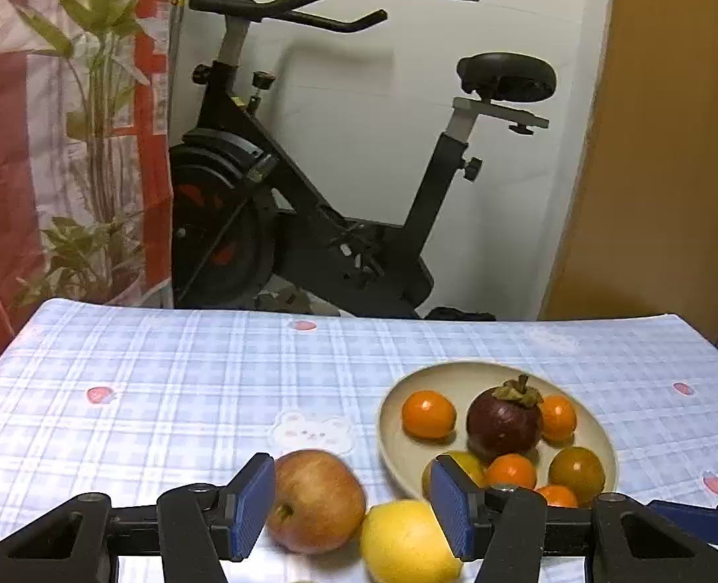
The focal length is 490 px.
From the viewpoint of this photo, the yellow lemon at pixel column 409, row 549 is 9.0 inches away.
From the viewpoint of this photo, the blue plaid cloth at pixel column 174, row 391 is 15.3 inches away.
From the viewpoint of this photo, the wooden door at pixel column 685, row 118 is 21.6 inches away.
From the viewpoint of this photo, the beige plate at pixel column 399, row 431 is 14.4 inches away.
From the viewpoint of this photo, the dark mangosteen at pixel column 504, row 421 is 12.7 inches away.
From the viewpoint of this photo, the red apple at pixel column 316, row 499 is 9.7 inches away.
